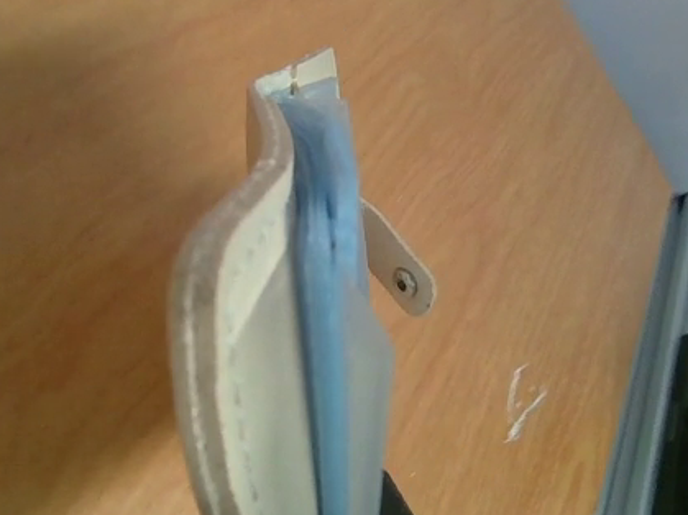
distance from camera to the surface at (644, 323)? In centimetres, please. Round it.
About 46 centimetres from the camera.
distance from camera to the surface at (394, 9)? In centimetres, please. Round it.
About 36 centimetres from the camera.
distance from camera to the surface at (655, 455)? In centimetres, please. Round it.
About 40 centimetres from the camera.
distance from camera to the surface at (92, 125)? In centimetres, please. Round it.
About 20 centimetres from the camera.
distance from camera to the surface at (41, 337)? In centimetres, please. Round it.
About 17 centimetres from the camera.
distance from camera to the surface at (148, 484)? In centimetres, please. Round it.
About 18 centimetres from the camera.
